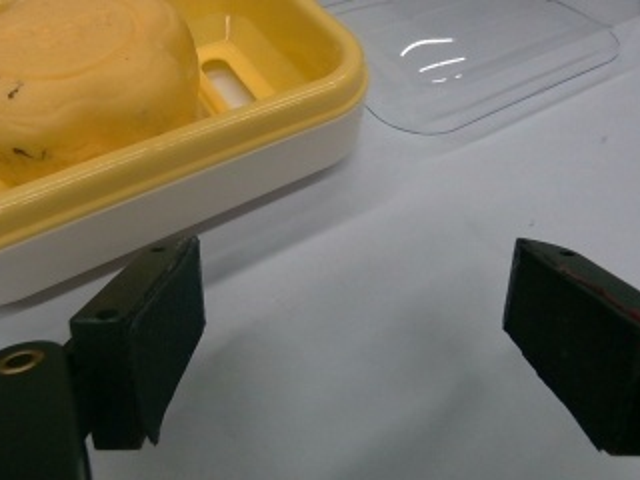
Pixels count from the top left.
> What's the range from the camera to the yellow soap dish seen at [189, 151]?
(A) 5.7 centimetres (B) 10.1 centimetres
B
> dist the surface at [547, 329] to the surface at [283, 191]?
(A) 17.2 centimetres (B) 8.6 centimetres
B
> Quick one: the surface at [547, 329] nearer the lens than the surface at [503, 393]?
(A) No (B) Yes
B
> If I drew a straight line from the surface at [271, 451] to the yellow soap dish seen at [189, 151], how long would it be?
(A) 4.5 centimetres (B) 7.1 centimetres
B
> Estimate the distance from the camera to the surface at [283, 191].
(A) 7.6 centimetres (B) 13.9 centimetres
B
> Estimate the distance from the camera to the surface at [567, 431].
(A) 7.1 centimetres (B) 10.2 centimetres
B
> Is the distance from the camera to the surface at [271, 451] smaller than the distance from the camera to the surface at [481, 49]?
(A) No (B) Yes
B
